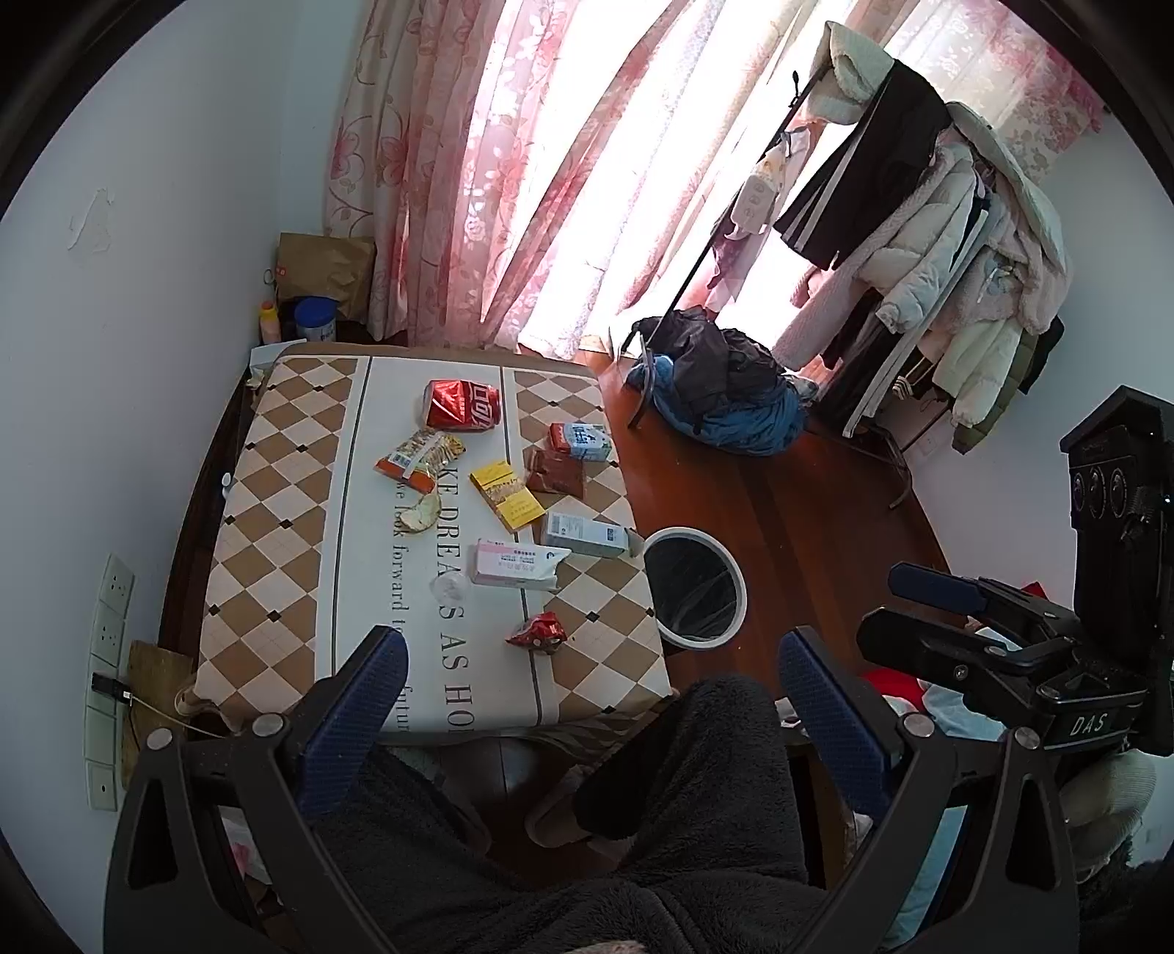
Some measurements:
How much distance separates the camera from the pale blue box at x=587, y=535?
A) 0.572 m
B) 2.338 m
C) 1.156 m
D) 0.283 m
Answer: A)
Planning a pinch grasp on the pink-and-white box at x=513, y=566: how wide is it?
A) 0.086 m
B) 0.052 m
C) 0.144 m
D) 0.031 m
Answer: B)
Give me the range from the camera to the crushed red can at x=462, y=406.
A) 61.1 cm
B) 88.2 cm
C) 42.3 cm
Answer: A)
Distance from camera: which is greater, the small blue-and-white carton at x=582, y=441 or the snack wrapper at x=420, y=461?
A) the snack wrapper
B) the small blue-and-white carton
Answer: B)
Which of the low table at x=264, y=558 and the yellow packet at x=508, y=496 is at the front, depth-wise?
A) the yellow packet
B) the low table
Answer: B)
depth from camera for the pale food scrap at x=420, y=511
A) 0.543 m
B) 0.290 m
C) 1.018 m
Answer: A)
